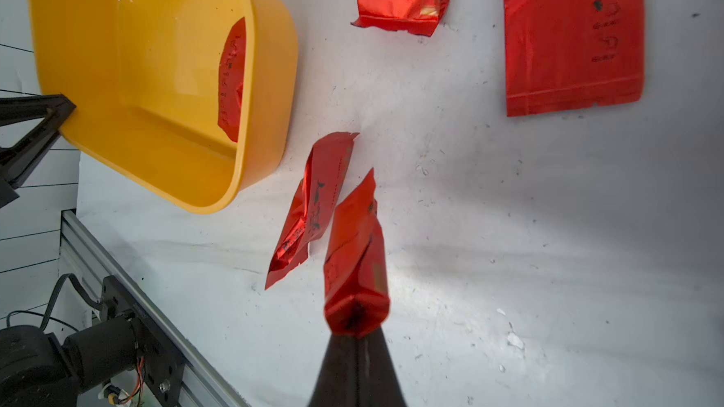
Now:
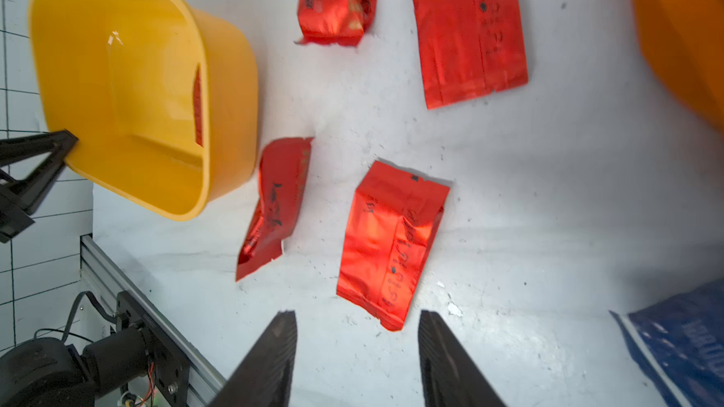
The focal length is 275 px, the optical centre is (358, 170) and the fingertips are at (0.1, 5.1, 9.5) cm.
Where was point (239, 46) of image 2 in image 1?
[284, 21]
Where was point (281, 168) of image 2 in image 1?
[326, 166]
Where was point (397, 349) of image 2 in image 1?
[439, 375]
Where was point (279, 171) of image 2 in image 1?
[324, 169]
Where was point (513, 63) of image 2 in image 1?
[626, 74]
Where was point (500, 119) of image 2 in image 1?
[597, 136]
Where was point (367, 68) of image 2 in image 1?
[433, 62]
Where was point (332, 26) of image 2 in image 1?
[400, 9]
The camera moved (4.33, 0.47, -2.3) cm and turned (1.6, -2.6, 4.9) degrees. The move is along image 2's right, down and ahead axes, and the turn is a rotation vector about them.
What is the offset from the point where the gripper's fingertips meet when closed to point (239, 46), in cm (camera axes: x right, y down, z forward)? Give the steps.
In image 1: (284, 21)
Lens distortion: small
Corrected for the turn = (284, 21) rotated by (-1.6, 2.6, -4.9) degrees = (286, 39)
Parallax in x = 286 - 239 = 47 px
Pixels from centre = 286 - 358 = -72 px
Depth = (focal length * move right - pixels from centre * move ahead) / parallax = (275 * 4.33 - (-72) * (-2.3)) / 47 = (1190.75 - 165.6) / 47 = 1025.15 / 47 = 21.8 cm
Right of the camera ≈ -9.4 cm
Down from the camera ≈ -9.1 cm
Offset = (right, down, depth) - fingertips = (-9.4, -9.1, 21.8) - (0.1, 5.1, 9.5) = (-9.5, -14.2, 12.3) cm
Would closing now pinch that exact spot? no
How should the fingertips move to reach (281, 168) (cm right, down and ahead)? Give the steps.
In image 1: (326, 166)
Lens distortion: small
Corrected for the turn = (326, 166) rotated by (-1.6, 2.6, -4.9) degrees = (339, 176)
Parallax in x = 339 - 281 = 58 px
Pixels from centre = 339 - 358 = -19 px
Depth = (focal length * move right - pixels from centre * move ahead) / parallax = (275 * 4.33 - (-19) * (-2.3)) / 58 = (1190.75 - 43.7) / 58 = 1147.05 / 58 = 19.8 cm
Right of the camera = (x - centre x) * depth / focal length = (281 - 358) * 19.8 / 275 = -5.5 cm
Down from the camera = (y - centre y) * depth / focal length = (168 - 170) * 19.8 / 275 = -0.1 cm
Offset = (right, down, depth) - fingertips = (-5.5, -0.1, 19.8) - (0.1, 5.1, 9.5) = (-5.6, -5.2, 10.3) cm
Would closing now pinch that exact spot? no
